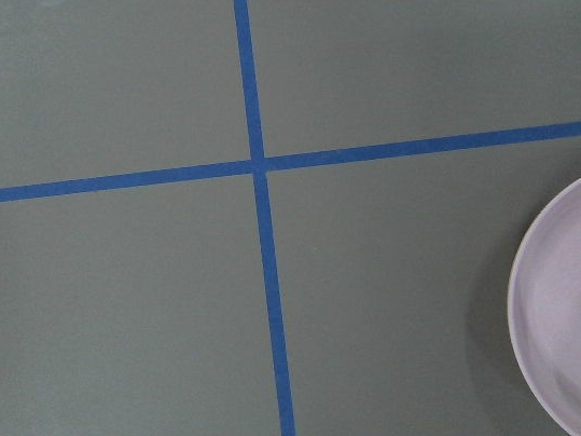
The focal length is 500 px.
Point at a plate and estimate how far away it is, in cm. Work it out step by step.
Position in the image: (549, 280)
Edge pixels: (548, 204), (548, 411)
Size in the image = 411 − 204 = 207 px
True size ≈ 13.1 cm
Depth = focal length × true size / size in the image = 500 × 13.1 / 207 = 31.6 cm
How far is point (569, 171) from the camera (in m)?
0.35
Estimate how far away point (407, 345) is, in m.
0.35
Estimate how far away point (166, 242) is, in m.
0.37
